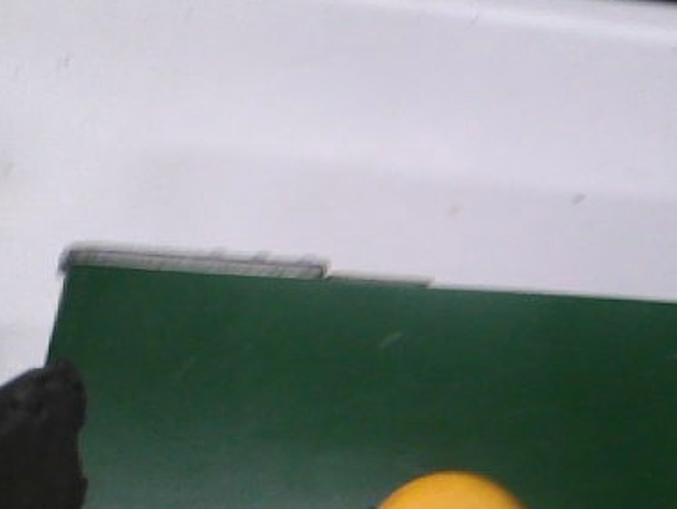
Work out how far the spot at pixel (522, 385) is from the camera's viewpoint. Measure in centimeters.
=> 26.2 cm from the camera.
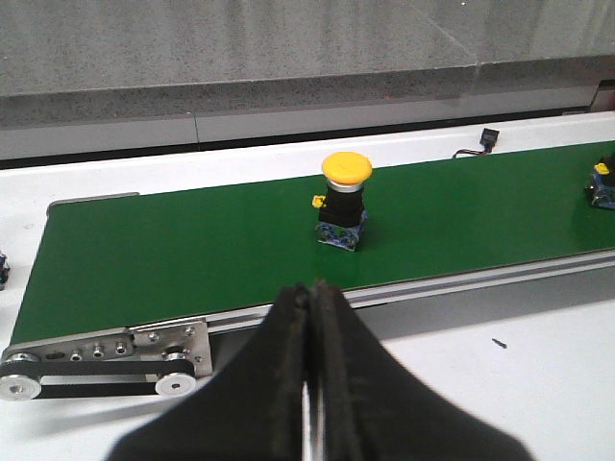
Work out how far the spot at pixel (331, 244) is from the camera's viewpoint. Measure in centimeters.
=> 39.0 cm from the camera.
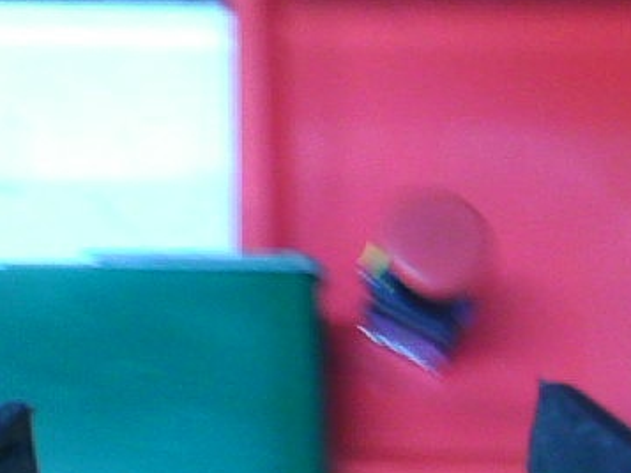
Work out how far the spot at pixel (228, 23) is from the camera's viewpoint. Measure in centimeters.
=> 42.0 cm from the camera.
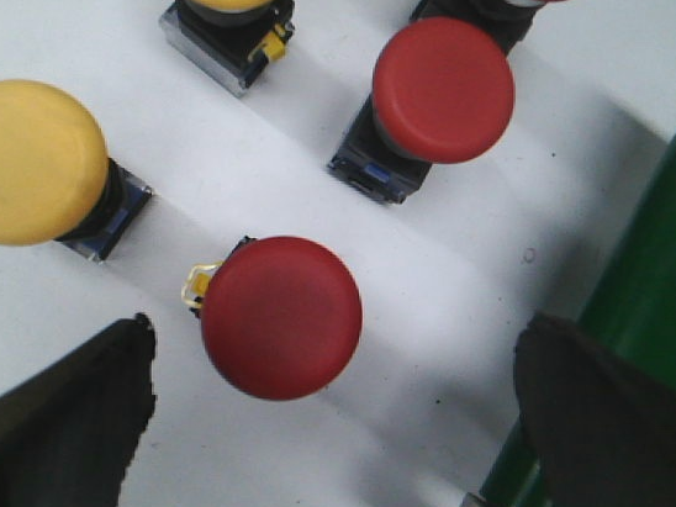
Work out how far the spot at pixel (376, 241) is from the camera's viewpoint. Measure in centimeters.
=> 22.5 cm from the camera.
